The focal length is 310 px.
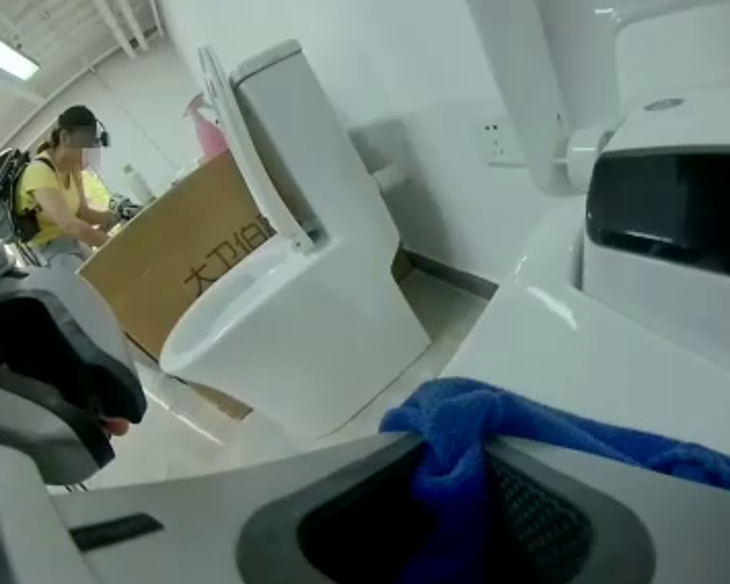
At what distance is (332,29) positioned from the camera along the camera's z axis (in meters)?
0.568

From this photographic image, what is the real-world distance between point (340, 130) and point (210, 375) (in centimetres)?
51.4

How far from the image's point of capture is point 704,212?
6.0 cm

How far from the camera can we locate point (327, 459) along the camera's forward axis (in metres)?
0.087

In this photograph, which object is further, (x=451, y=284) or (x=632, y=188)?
(x=451, y=284)

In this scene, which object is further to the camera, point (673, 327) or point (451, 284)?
point (451, 284)

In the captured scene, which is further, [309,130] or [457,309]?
[457,309]

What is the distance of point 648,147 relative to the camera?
81 mm

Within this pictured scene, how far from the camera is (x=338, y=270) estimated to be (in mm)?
617

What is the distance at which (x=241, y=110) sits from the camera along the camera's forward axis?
46.6 cm

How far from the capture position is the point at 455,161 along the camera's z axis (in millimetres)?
537

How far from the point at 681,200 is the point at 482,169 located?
47.1 cm

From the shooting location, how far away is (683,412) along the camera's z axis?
0.066 m

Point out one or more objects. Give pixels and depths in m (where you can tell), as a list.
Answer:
- seat (665, 358): 0.076 m
- cloth (603, 436): 0.088 m
- person (58, 194)

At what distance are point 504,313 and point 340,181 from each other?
48.5 cm

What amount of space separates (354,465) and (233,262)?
2.957ft

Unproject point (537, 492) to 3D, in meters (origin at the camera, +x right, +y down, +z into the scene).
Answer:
(0.041, 0.053, 0.064)

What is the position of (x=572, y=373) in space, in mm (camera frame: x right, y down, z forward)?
(79, 33, 101)
